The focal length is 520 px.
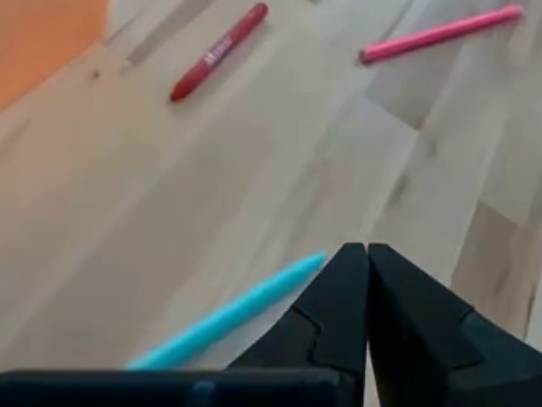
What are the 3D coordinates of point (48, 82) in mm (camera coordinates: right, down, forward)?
(-94, -52, 229)

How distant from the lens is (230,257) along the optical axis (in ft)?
0.687

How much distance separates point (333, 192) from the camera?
9.39 inches

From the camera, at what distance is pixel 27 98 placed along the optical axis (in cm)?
22.3

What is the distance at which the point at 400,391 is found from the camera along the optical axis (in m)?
0.076

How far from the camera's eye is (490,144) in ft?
0.934

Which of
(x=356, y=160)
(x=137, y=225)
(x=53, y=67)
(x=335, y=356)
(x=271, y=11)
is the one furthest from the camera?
(x=271, y=11)

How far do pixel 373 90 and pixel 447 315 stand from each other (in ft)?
0.741

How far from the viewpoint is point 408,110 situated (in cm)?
28.0

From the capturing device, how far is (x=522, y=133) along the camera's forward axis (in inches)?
11.69

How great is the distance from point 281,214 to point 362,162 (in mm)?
55

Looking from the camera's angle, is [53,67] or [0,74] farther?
[53,67]

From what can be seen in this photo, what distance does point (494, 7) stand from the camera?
357 mm

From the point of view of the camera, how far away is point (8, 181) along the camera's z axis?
20.3 cm

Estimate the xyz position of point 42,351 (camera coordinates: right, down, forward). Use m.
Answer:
(-0.073, 0.047, 0.177)

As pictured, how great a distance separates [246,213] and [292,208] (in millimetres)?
21

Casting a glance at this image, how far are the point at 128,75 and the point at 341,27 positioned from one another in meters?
0.129

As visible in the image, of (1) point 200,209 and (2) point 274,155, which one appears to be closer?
(1) point 200,209

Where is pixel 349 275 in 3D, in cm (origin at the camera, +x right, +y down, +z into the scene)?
(1.3, 1.2, 8.6)

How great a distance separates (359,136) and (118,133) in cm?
11.5

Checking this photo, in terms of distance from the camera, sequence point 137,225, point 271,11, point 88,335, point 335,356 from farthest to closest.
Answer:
1. point 271,11
2. point 137,225
3. point 88,335
4. point 335,356

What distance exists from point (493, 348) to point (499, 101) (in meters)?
0.283

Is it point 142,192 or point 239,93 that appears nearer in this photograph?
point 142,192
